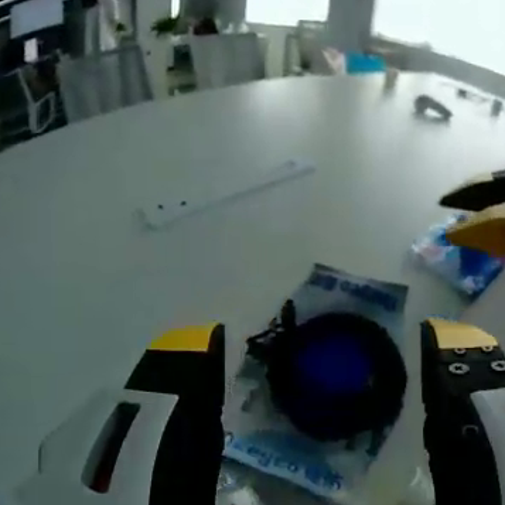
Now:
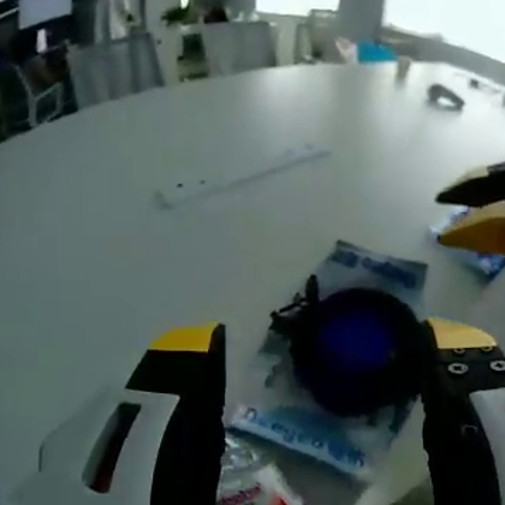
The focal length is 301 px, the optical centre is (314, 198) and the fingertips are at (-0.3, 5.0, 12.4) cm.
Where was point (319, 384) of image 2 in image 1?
[297, 409]
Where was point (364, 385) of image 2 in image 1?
[341, 410]
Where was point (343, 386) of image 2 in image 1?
[321, 411]
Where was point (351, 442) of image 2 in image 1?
[329, 465]
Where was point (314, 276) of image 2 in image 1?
[291, 301]
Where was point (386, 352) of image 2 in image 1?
[364, 378]
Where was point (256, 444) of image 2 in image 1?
[231, 468]
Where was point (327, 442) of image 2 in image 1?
[303, 465]
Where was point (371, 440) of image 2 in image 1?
[349, 464]
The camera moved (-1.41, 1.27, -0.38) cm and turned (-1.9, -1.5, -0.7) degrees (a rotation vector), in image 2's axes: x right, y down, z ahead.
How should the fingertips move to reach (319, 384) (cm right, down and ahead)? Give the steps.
In image 1: (297, 409)
Lens distortion: too large to triangulate
Depth ≈ 19.4 cm
Right of the camera ≈ 0.4 cm
Down from the camera ≈ 13.9 cm
Offset = (right, down, depth) - fingertips = (0.4, 13.9, 19.4) - (-0.3, 5.0, 12.4) = (0.7, 8.9, 7.0) cm
Between the fingers? no
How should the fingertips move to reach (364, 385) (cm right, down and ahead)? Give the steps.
In image 1: (341, 410)
Lens distortion: too large to triangulate
Depth ≈ 19.1 cm
Right of the camera ≈ 3.7 cm
Down from the camera ≈ 14.0 cm
Offset = (right, down, depth) - fingertips = (3.7, 14.0, 19.1) - (-0.3, 5.0, 12.4) = (4.0, 9.0, 6.7) cm
Between the fingers? no
